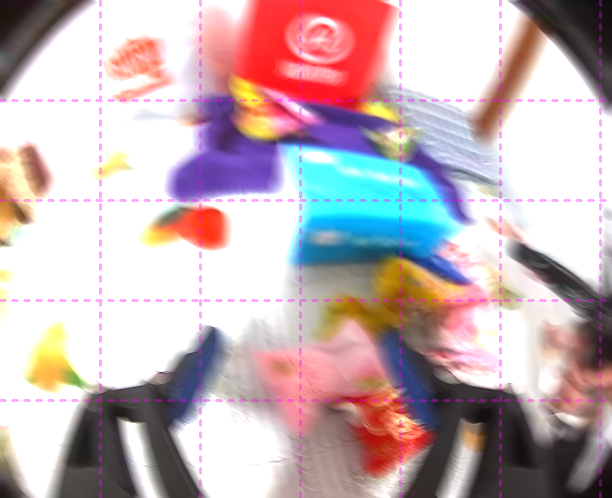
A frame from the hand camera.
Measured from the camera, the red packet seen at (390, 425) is 11 cm away.
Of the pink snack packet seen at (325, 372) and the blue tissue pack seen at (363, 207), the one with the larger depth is the blue tissue pack.
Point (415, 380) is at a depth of 7 cm.
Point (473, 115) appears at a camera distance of 46 cm.
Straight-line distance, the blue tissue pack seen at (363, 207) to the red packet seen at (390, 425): 14 cm.
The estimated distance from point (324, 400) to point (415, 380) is 6 cm.
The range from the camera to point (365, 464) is 11 cm.
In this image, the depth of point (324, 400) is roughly 11 cm.
